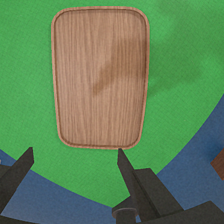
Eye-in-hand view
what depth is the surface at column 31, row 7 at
About 21.0 cm.
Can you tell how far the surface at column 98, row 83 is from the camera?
About 27.2 cm.
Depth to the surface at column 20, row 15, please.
About 21.3 cm.
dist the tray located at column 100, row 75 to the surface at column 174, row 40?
About 15.8 cm.
